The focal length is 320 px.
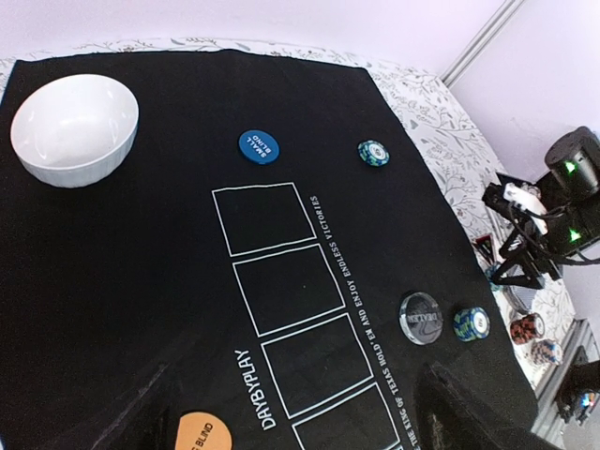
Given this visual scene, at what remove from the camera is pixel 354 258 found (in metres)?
0.340

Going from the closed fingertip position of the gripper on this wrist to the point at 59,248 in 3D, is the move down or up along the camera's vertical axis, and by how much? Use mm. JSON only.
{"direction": "up", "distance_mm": 28}

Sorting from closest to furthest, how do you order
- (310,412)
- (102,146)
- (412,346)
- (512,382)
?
(310,412) → (102,146) → (412,346) → (512,382)

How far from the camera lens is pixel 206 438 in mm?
200

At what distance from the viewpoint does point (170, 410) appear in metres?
0.084

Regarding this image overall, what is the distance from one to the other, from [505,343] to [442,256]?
17.2 cm

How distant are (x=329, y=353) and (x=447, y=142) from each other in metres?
0.479

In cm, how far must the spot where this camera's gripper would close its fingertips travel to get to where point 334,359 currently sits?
20.1

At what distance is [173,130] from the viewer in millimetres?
328

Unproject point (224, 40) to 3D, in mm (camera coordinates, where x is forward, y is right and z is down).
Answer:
(446, -115, -288)

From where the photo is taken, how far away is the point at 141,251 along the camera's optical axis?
0.254 meters

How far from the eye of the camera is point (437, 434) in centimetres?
7.5

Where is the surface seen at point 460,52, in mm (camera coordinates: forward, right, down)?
(689, 433, -445)

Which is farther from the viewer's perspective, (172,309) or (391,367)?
(391,367)

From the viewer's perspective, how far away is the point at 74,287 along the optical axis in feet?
0.704

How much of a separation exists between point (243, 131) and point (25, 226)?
10.19 inches

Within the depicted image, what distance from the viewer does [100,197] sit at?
0.259 m

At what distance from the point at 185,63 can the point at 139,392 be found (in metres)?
0.427

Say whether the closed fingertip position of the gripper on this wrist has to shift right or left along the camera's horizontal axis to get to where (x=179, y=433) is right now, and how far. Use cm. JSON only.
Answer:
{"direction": "left", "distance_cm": 8.9}

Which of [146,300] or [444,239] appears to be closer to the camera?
[146,300]

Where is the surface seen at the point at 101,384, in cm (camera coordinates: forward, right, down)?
(19.0, -14.8, 12.4)

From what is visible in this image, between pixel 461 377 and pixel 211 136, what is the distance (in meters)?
0.410

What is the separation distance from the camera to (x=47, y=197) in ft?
0.771

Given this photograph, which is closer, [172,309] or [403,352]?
[172,309]

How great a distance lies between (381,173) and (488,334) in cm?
27.3

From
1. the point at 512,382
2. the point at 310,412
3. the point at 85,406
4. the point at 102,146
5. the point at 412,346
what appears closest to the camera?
the point at 85,406

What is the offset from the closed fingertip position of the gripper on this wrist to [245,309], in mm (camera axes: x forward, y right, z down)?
(174, -45, 25)
